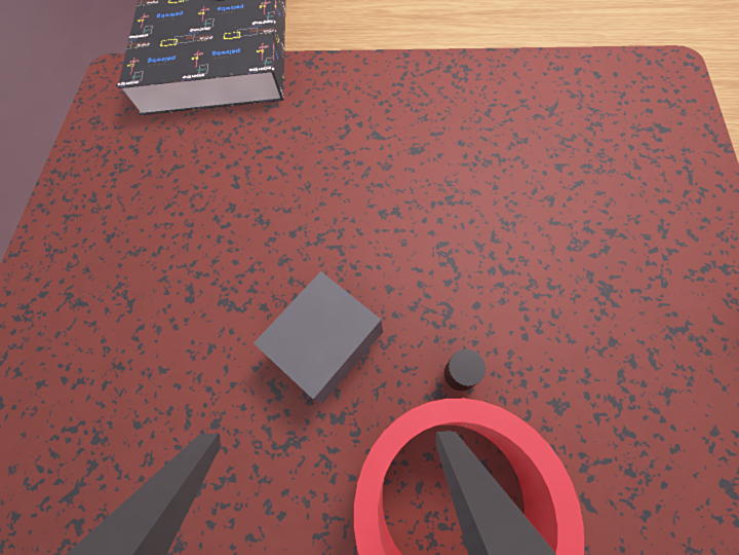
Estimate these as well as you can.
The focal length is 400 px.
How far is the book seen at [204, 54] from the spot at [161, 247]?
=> approximately 15.9 centimetres
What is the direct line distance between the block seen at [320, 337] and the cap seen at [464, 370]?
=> approximately 8.1 centimetres
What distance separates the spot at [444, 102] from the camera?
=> approximately 31.8 centimetres
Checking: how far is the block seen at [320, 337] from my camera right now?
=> approximately 22.3 centimetres
